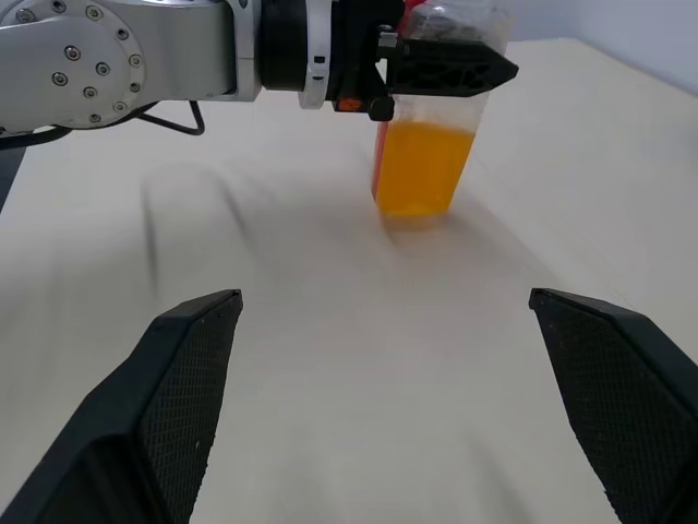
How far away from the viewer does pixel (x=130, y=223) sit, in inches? 12.1 inches
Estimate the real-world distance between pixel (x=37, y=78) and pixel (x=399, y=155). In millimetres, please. 197 millimetres
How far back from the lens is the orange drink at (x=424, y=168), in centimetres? 29.6 centimetres
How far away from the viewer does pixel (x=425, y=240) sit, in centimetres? 31.6 centimetres
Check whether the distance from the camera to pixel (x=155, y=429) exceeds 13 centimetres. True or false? false
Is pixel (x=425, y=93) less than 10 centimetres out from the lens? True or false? false
